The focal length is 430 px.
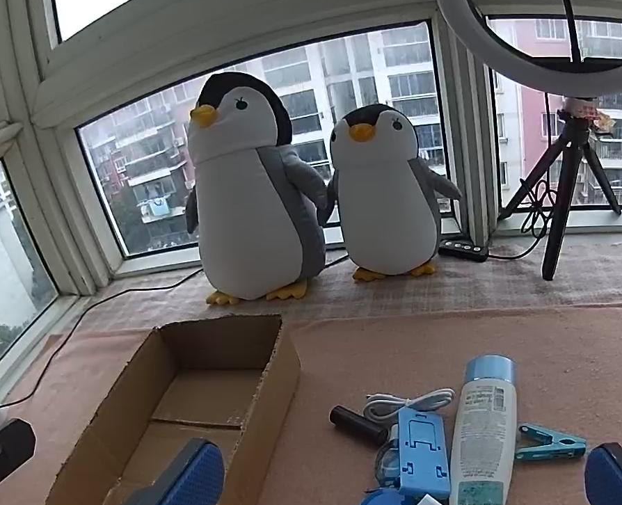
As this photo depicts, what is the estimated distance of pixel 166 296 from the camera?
0.681 metres

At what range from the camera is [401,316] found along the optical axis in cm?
46.7

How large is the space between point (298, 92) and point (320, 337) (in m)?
0.348

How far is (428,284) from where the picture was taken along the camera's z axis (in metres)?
0.509

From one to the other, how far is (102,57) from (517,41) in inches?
23.07

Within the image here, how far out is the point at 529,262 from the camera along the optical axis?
0.492 metres

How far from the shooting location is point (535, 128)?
0.521 m

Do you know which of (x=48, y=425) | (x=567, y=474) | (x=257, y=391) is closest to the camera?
(x=567, y=474)

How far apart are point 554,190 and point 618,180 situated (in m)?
0.169

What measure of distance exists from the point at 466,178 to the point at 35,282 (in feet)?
2.586

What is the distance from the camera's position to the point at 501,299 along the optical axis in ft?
1.456

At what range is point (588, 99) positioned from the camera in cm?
37.5

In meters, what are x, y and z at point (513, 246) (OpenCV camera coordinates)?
(0.269, -0.013, 0.531)

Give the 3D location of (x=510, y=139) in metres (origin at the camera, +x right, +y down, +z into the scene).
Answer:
(0.267, -0.166, 0.537)

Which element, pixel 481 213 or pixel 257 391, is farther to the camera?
pixel 481 213

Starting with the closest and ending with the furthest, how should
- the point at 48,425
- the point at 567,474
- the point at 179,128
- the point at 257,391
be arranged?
the point at 567,474, the point at 257,391, the point at 48,425, the point at 179,128

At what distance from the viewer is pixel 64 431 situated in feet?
1.452

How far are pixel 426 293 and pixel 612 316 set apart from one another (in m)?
0.218

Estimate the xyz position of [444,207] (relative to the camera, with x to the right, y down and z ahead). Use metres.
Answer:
(0.195, -0.070, 0.616)

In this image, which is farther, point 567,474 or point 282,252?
point 282,252

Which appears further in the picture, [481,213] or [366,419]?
[481,213]

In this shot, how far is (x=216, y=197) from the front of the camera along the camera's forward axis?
541 mm

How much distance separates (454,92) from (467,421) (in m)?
0.394
